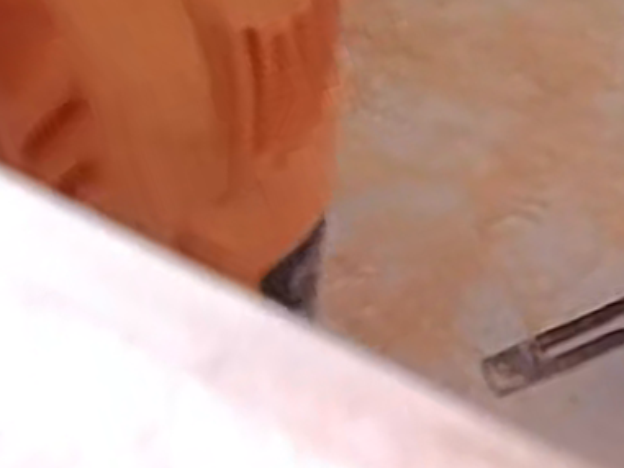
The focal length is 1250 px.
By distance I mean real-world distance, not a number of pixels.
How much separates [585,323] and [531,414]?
0.345 feet

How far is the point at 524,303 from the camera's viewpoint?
1124 mm

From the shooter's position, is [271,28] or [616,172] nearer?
[271,28]

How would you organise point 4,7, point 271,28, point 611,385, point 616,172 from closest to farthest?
point 4,7, point 271,28, point 611,385, point 616,172

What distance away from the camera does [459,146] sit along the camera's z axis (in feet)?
3.933

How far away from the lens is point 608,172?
3.900ft

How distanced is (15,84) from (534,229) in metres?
1.064

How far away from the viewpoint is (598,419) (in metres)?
1.055

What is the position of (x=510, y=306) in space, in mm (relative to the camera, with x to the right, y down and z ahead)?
(177, 65, 1123)

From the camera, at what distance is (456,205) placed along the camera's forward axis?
116.9 centimetres

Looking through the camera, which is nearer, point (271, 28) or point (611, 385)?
point (271, 28)

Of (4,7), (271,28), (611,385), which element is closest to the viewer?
(4,7)

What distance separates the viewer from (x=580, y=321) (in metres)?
1.111

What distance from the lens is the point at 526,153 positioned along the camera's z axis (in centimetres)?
121.7

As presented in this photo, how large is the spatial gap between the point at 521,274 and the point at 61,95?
1036mm

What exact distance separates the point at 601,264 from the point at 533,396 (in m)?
0.151

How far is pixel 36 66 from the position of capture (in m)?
0.126

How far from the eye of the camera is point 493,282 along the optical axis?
1134 mm

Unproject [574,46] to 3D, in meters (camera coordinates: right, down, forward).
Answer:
(0.262, -0.188, 1.261)

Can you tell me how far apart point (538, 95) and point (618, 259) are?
0.197 m

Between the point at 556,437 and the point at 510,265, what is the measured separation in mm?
174

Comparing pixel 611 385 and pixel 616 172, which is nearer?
pixel 611 385

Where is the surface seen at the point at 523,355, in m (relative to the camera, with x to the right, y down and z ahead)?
(0.184, 0.106, 1.093)
